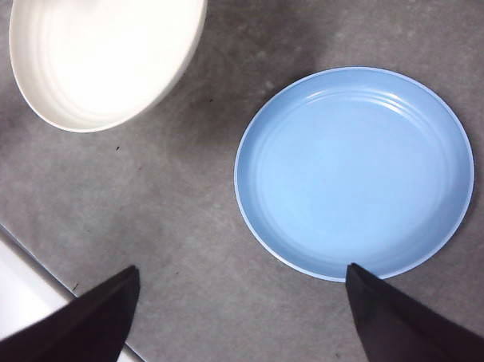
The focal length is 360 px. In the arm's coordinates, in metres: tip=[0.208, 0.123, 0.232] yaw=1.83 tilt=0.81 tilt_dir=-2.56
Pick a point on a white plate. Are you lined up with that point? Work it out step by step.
White plate: at (101, 56)
Spot straight below the gripper: (317, 314)
Gap right in the image ≈ -0.155 m
Gap up in the image ≈ 0.206 m
Image right, in the arm's axes = (cos(yaw), sin(yaw)) = (cos(1.83), sin(1.83)) = (-0.256, 0.967)
Image up, in the arm's axes = (-sin(yaw), cos(yaw)) = (-0.967, -0.256)
Move = gap right × image right + gap up × image up = -0.155 × (-0.256, 0.967) + 0.206 × (-0.967, -0.256) = (-0.160, -0.203) m
Goal = tip + move = (0.208, 0.123) + (-0.160, -0.203) = (0.048, -0.080) m
Distance to move = √((-0.160)² + (-0.203)²) = 0.258 m
Lined up (within 0.02 m)? 0.258 ≥ 0.02, so no
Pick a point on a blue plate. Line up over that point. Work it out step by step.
Blue plate: at (354, 171)
Spot straight below the gripper: (317, 314)
Gap right in the image ≈ 0.043 m
Gap up in the image ≈ 0.125 m
Image right, in the arm's axes = (cos(yaw), sin(yaw)) = (cos(1.83), sin(1.83)) = (-0.256, 0.967)
Image up, in the arm's axes = (-sin(yaw), cos(yaw)) = (-0.967, -0.256)
Move = gap right × image right + gap up × image up = 0.043 × (-0.256, 0.967) + 0.125 × (-0.967, -0.256) = (-0.132, 0.010) m
Goal = tip + move = (0.208, 0.123) + (-0.132, 0.010) = (0.076, 0.133) m
Distance to move = √((-0.132)² + 0.010²) = 0.132 m
Already lined up (within 0.02 m)? 0.132 ≥ 0.02, so no
